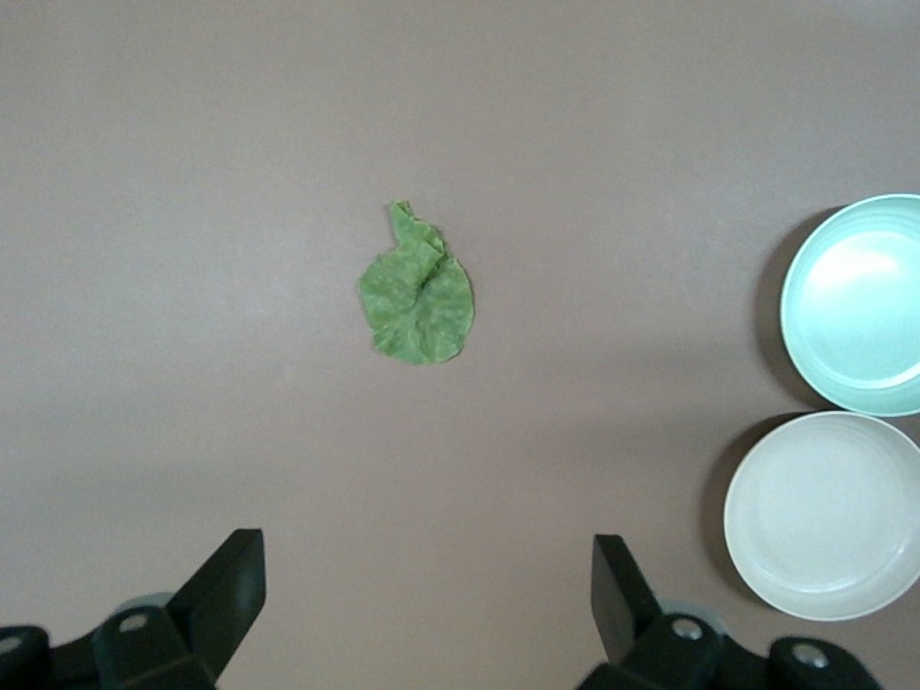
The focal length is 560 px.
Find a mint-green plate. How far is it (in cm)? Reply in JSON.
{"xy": [851, 291], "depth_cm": 51.0}
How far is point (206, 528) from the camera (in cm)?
53.8
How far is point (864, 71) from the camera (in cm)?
50.2
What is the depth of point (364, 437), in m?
0.530
